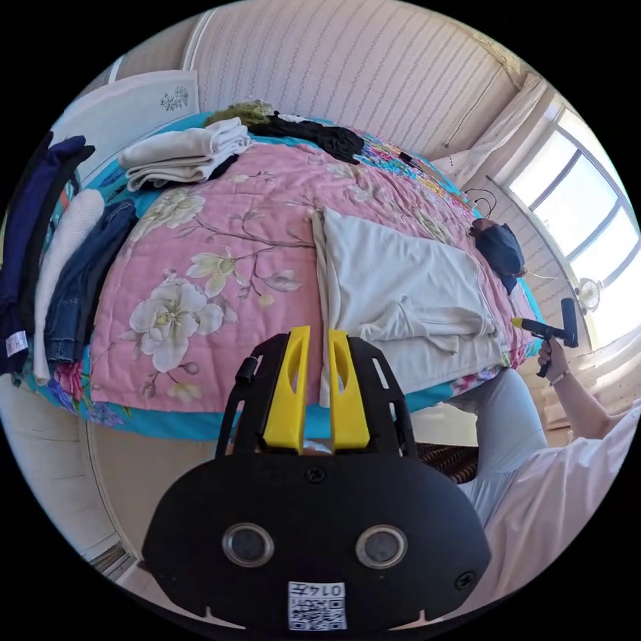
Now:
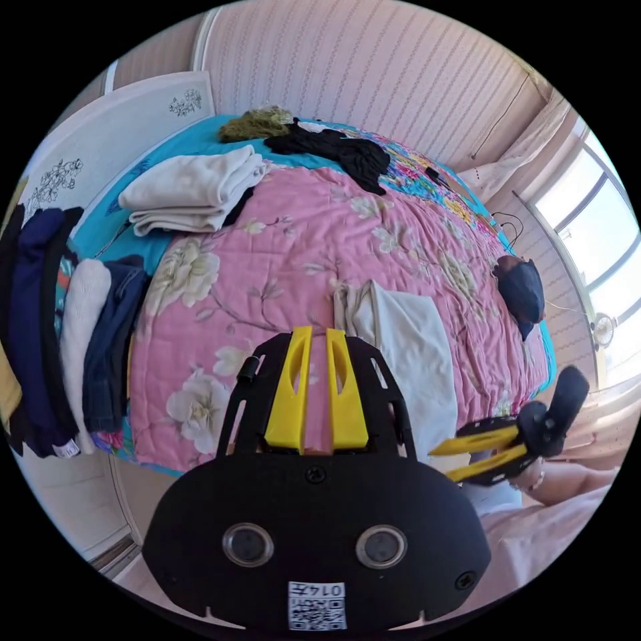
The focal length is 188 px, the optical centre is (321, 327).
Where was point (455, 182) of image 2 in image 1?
[428, 168]
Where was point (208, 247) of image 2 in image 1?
[195, 192]
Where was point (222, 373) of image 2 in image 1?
[195, 275]
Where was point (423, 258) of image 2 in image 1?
[397, 210]
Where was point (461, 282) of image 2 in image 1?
[437, 233]
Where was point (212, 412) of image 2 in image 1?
[178, 316]
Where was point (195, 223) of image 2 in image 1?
[185, 173]
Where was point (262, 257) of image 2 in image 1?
[245, 196]
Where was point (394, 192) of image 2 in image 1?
[367, 165]
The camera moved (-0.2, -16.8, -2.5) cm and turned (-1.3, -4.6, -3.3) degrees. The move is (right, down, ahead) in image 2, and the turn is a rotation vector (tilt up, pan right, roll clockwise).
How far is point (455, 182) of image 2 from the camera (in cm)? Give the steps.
Match in image 1: (428, 168)
Lens distortion: too large to triangulate
Depth by eye: about 110.1 cm
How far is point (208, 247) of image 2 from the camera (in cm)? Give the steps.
Match in image 1: (195, 192)
Lens distortion: too large to triangulate
Depth by eye: about 36.4 cm
